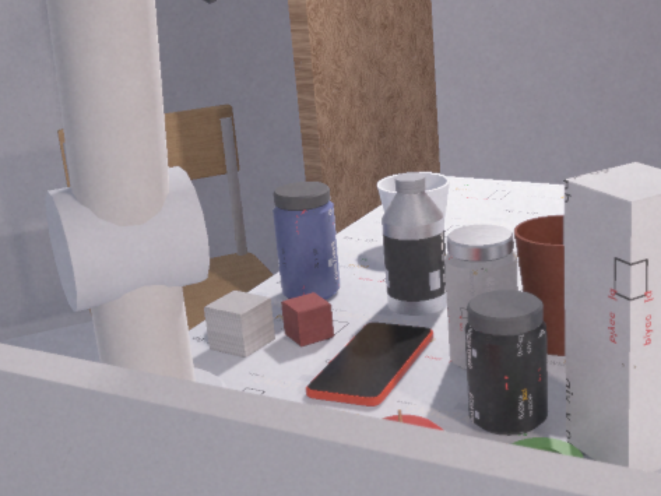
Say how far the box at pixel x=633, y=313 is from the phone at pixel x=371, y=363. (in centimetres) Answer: 29.3
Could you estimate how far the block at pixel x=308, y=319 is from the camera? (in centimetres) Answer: 96.4
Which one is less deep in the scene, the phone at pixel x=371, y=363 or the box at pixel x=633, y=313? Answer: box
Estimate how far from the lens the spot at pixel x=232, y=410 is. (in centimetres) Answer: 38.9
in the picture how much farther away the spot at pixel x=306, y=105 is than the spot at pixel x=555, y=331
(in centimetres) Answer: 107.2
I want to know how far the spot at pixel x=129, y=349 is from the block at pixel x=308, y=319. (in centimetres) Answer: 23.1
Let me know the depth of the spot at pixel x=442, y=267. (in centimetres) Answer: 101.1
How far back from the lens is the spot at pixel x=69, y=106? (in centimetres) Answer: 69.5
